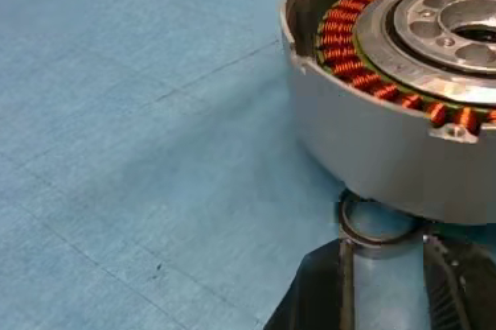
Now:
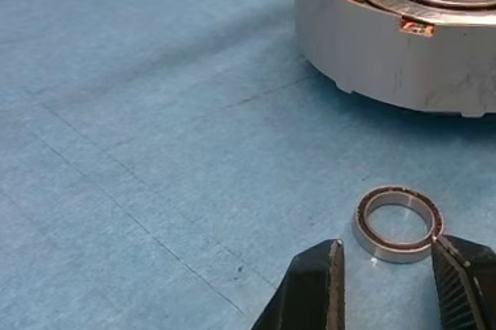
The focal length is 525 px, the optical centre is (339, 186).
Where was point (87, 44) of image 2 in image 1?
[3, 60]
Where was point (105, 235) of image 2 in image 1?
[23, 250]
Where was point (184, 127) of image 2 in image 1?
[102, 131]
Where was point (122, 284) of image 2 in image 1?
[40, 296]
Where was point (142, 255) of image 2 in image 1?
[60, 265]
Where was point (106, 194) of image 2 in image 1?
[24, 209]
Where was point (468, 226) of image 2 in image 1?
hidden
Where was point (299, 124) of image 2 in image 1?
[219, 113]
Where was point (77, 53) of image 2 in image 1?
out of view
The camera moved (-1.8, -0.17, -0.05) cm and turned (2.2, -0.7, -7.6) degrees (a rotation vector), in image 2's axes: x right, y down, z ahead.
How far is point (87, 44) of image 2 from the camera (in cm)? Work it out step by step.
Match in image 1: (3, 60)
Lens distortion: small
With the camera's turn undone = (3, 60) rotated by (-2.2, 0.7, 7.6) degrees = (33, 40)
Parallax in x = 33 - 87 = -54 px
Pixels from centre = 33 - 339 = -306 px
Depth = (focal length * move right - pixels from centre * move ahead) / parallax = (525 * (-1.8) - (-306) * (-0.05)) / (-54) = (-945 - 15.3) / (-54) = -960.3 / (-54) = 17.8 cm
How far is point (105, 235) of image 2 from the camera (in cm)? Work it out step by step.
Match in image 1: (23, 250)
Lens distortion: small
With the camera's turn undone = (23, 250) rotated by (-2.2, 0.7, 7.6) degrees = (23, 228)
Parallax in x = 23 - 105 = -82 px
Pixels from centre = 23 - 339 = -316 px
Depth = (focal length * move right - pixels from centre * move ahead) / parallax = (525 * (-1.8) - (-316) * (-0.05)) / (-82) = (-945 - 15.8) / (-82) = -960.8 / (-82) = 11.7 cm
